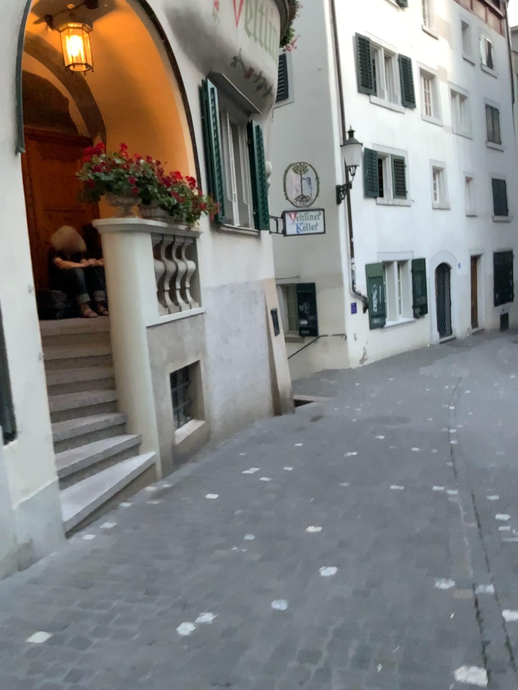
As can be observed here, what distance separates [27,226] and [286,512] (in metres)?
3.25

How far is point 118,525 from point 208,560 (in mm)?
904

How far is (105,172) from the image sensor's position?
15.3 ft

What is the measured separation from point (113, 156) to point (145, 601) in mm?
3470

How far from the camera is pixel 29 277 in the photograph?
3.45m

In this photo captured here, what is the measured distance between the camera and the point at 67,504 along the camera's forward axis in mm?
3941

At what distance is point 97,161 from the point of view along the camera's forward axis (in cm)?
472

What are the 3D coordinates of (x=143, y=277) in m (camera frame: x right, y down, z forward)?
(-0.97, -0.51, 4.87)

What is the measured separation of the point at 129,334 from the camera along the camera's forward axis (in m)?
4.87

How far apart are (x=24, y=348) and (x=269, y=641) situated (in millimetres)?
2090

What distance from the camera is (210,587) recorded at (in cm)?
294

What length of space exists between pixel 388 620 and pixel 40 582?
1.78 metres

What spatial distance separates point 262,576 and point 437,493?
1.99 m

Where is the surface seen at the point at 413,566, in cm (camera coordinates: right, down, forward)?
(86, 128, 320)

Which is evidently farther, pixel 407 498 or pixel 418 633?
pixel 407 498

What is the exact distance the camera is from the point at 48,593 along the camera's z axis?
289cm

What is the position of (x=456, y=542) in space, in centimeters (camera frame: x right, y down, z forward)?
(122, 126, 355)

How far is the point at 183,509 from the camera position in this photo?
4203mm

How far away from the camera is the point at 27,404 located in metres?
3.35
